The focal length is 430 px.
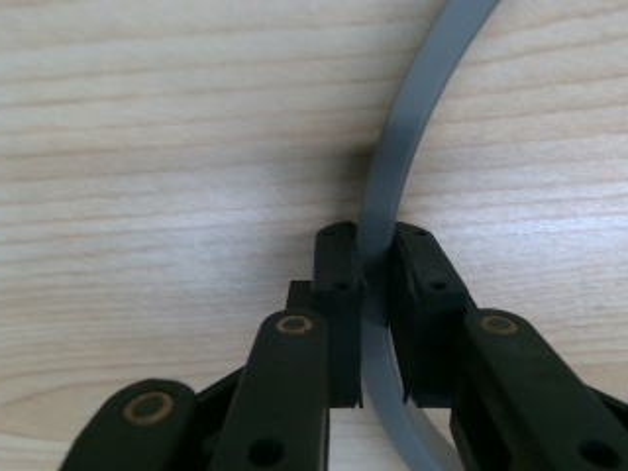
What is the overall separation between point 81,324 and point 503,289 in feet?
0.378

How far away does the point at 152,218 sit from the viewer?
0.107 meters

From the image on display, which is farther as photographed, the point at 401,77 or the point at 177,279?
the point at 177,279

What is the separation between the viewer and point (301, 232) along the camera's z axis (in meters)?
0.107

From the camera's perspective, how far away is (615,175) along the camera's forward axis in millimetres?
98

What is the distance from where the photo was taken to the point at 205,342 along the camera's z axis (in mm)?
119

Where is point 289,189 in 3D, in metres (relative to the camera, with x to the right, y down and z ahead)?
(-0.006, -0.011, 0.103)

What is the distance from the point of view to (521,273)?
0.108 m

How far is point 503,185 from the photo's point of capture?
100 millimetres

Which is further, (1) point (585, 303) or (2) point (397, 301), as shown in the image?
(1) point (585, 303)

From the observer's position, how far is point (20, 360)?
0.125m

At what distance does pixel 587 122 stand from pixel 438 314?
6.2cm

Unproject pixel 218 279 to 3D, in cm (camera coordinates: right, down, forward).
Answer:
(-2.5, 1.2, 11.2)

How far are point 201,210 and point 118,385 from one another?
6.2cm

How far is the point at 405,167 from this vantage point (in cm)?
8.2

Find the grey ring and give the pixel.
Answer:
(403, 146)
